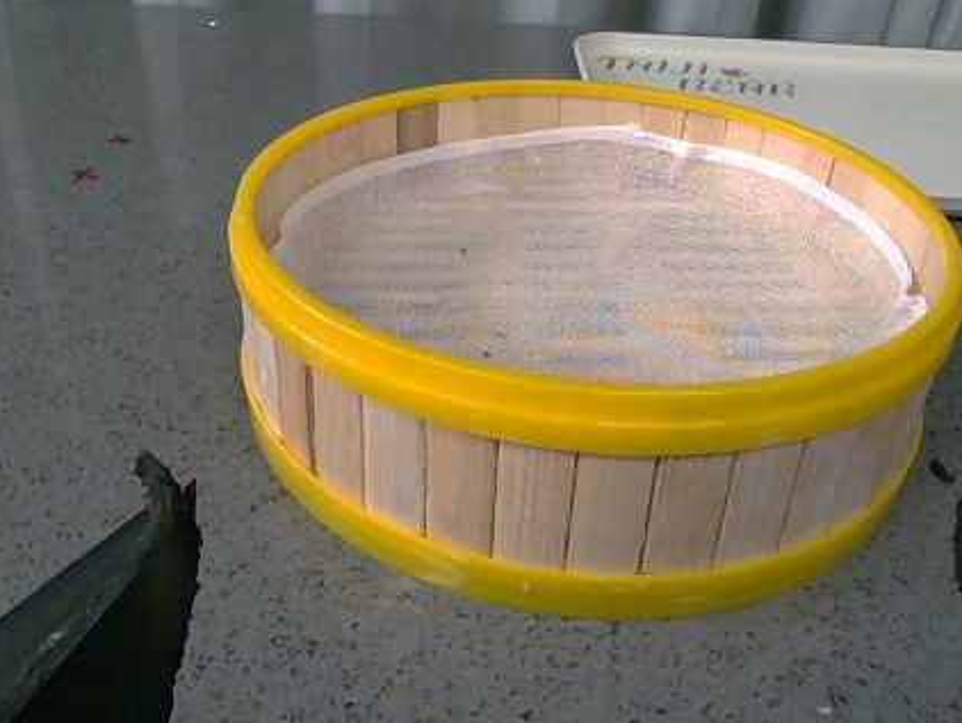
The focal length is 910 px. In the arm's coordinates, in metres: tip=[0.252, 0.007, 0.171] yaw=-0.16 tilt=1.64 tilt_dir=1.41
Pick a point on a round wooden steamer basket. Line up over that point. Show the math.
Round wooden steamer basket: pixel (591, 457)
Where the gripper would land: below the image
Error right in the image ~ 0.015 m
Error up in the image ~ 0.083 m
Image right, in the arm's axes = (cos(yaw), sin(yaw)) = (cos(-0.16), sin(-0.16)) = (0.987, -0.159)
Image up, in the arm's axes = (-sin(yaw), cos(yaw)) = (0.159, 0.987)
Move = error right * image right + error up * image up = 0.015 * (0.987, -0.159) + 0.083 * (0.159, 0.987) = (0.028, 0.080) m
Target = tip + move = (0.252, 0.007) + (0.028, 0.080) = (0.280, 0.087) m
Length of the move = sqrt(0.028**2 + 0.080**2) = 0.085 m
Lined up before the move (within 0.02 m)? 0.085 >= 0.02, so no
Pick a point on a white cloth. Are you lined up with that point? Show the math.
White cloth: pixel (591, 256)
Where the gripper would land: below the image
Error right in the image ~ 0.030 m
Error up in the image ~ 0.221 m
Image right, in the arm's axes = (cos(yaw), sin(yaw)) = (cos(-0.16), sin(-0.16)) = (0.987, -0.159)
Image up, in the arm's axes = (-sin(yaw), cos(yaw)) = (0.159, 0.987)
Move = error right * image right + error up * image up = 0.030 * (0.987, -0.159) + 0.221 * (0.159, 0.987) = (0.065, 0.213) m
Target = tip + move = (0.252, 0.007) + (0.065, 0.213) = (0.317, 0.220) m
Length of the move = sqrt(0.065**2 + 0.213**2) = 0.223 m
Lined up (within 0.02 m)? 0.223 >= 0.02, so no
